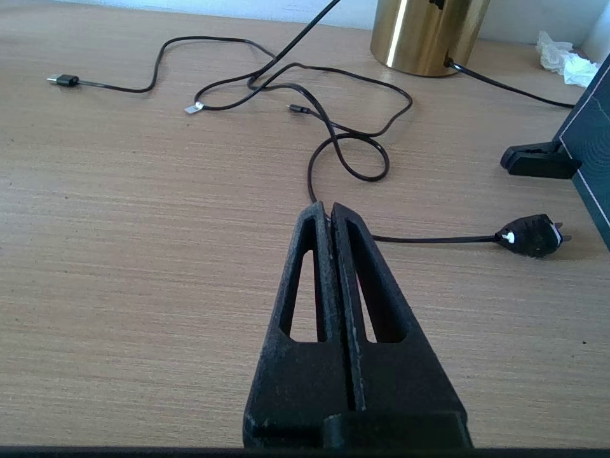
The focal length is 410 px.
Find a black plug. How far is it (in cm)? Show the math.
Position in the image: (530, 237)
Edges: (506, 248), (561, 224)
Apparent span = √((561 - 506)² + (248 - 224)²) = 60 px
True span ≈ 4.9 cm
Depth = focal length · true span / apparent span = 410 · 4.9 / 60 = 33.5 cm
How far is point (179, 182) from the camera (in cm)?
35.2
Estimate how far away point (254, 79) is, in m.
0.462
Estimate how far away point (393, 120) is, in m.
0.431
